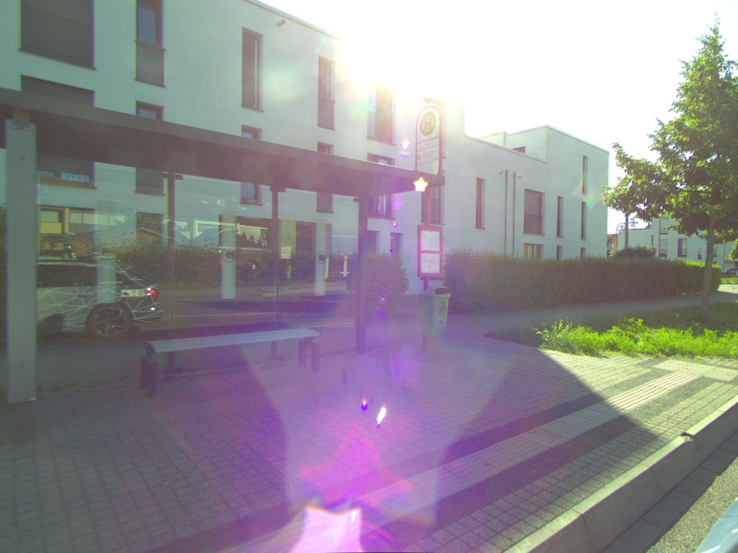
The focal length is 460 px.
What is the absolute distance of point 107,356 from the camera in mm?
6022

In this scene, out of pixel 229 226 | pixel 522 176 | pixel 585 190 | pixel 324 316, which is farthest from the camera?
pixel 585 190

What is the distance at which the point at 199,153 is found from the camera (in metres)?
4.33

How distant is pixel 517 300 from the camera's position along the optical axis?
13418 millimetres

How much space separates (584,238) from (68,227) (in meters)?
27.6

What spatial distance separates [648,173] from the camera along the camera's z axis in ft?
38.6

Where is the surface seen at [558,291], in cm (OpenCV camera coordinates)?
(635, 49, 1512)

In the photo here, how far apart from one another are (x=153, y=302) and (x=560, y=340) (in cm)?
674

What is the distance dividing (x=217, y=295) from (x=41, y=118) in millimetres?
4938

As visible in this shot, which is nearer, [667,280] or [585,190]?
[667,280]

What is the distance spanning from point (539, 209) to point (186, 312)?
22091mm

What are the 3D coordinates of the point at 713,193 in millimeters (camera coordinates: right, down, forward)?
(9100, -2122, 11788)

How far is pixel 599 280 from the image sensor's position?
53.7ft

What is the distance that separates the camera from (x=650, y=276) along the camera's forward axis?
19.2 metres

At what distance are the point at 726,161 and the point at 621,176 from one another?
259 centimetres

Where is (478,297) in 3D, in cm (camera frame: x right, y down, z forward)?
(297, 54, 1237)

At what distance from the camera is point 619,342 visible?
7740mm

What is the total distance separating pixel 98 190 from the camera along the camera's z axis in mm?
11725

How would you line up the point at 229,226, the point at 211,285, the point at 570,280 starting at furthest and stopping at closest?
the point at 570,280, the point at 211,285, the point at 229,226

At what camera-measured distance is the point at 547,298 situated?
578 inches

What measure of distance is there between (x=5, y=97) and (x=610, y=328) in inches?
397

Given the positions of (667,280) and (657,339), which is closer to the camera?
(657,339)

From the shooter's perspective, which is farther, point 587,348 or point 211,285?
point 211,285
